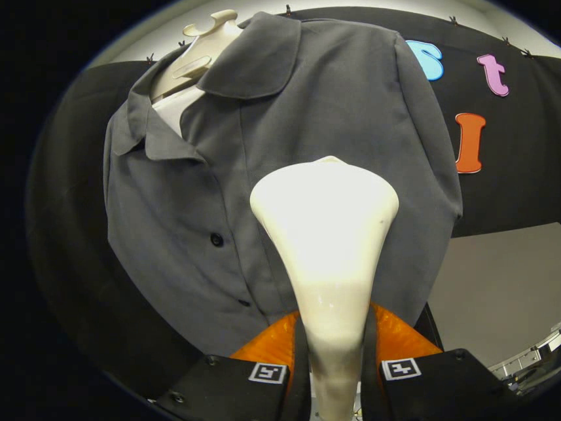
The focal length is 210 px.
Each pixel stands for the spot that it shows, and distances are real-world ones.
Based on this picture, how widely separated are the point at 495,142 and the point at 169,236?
1260 mm

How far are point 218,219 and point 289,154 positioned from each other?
102 mm

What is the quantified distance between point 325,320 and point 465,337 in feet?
0.790

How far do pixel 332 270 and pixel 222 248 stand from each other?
0.485 ft

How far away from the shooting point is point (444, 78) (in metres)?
0.550

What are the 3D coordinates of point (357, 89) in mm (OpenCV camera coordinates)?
(58, -122, 149)

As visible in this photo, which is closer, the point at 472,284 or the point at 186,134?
the point at 186,134

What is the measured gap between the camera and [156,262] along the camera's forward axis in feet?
0.852

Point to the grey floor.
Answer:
(512, 291)

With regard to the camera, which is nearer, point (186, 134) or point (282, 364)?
point (282, 364)

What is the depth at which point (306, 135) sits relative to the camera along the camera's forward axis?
17.1 centimetres

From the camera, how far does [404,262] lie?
17.9 cm

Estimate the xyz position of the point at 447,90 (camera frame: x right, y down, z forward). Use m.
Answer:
(0.664, -0.638, 0.573)

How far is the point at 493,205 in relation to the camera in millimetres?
709

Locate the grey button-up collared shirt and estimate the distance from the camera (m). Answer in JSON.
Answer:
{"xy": [277, 160], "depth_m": 0.182}

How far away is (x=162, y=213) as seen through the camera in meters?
0.225

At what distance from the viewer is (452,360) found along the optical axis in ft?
0.133

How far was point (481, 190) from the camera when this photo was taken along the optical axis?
2.345 ft

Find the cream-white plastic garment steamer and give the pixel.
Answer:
(326, 239)

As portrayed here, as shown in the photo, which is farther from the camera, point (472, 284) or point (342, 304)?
point (472, 284)
